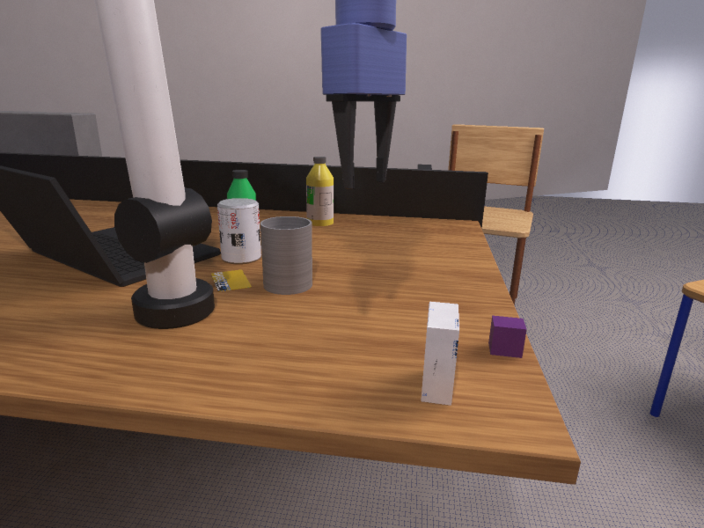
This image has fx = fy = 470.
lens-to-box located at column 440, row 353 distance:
0.466 meters
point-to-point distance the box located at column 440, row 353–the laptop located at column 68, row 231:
0.604 meters
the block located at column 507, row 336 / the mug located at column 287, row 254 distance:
0.340 meters
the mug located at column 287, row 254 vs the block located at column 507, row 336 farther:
the mug
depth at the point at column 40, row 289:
0.745 meters
